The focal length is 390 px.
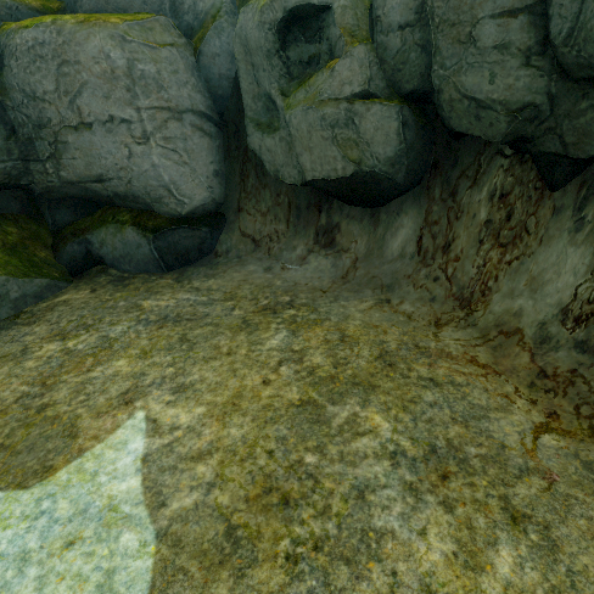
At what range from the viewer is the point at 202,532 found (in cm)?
447

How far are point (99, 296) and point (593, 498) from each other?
32.6 ft

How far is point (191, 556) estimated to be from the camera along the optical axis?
4.27 m

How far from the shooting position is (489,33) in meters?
5.45

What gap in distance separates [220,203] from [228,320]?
4.38 meters

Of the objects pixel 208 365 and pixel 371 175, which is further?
pixel 371 175

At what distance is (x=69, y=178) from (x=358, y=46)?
7827 mm

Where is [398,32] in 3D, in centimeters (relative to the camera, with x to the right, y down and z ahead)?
(192, -498, 688)

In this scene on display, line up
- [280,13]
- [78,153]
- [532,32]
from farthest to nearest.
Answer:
[78,153] > [280,13] > [532,32]

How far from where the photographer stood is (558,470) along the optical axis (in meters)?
4.54

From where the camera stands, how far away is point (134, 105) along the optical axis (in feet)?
29.3

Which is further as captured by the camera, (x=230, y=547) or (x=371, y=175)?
(x=371, y=175)

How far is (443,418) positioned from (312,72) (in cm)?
719

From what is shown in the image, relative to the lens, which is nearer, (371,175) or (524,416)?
(524,416)

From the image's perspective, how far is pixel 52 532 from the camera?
15.4ft

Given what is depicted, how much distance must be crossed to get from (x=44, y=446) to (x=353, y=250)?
695 centimetres

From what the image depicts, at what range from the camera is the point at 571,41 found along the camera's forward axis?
4.57 metres

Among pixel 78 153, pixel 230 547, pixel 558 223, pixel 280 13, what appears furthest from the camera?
pixel 78 153

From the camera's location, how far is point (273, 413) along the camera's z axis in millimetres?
5847

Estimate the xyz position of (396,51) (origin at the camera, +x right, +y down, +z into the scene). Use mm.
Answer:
(1914, -4711, 7047)

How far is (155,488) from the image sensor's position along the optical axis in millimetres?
5005

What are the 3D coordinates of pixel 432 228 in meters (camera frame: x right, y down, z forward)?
(2.99, -1.52, 8.23)

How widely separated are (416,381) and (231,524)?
10.6ft
